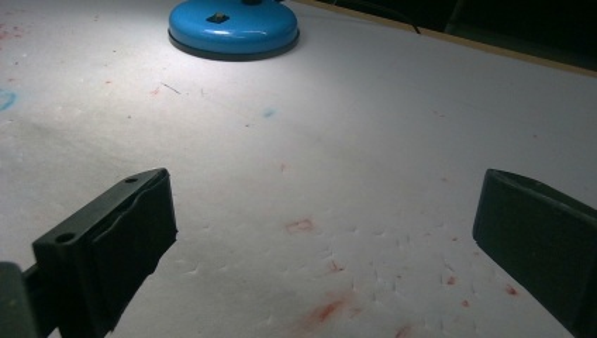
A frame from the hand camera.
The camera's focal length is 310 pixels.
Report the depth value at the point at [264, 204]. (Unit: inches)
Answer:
about 6.6 in
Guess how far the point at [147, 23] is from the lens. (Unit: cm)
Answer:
about 35.0 cm
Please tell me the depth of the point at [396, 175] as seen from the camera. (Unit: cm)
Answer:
about 19.1 cm
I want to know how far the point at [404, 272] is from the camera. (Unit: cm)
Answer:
about 14.2 cm
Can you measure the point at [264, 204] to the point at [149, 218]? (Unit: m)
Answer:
about 0.096 m
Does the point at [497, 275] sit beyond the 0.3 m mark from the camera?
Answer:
no
